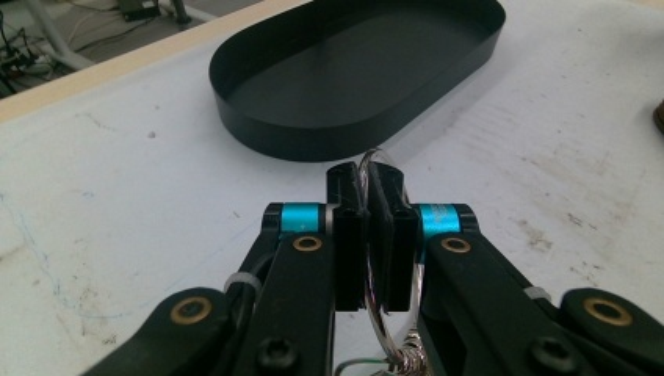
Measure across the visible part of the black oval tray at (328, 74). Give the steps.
True size: about 19.9 cm
Opposite edges: (212, 80), (461, 80)
Size in pixels = 461 - 212 = 249 px
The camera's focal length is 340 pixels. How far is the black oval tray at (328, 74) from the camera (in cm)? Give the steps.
Distance = focal length * true size / size in pixels = 340 * 19.9 / 249 = 27.2 cm
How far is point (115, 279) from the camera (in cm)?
17.5
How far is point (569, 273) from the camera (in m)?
0.18
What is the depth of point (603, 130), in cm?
25.2
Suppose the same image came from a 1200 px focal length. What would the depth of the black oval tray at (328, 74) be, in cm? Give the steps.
Distance = focal length * true size / size in pixels = 1200 * 19.9 / 249 = 95.9 cm
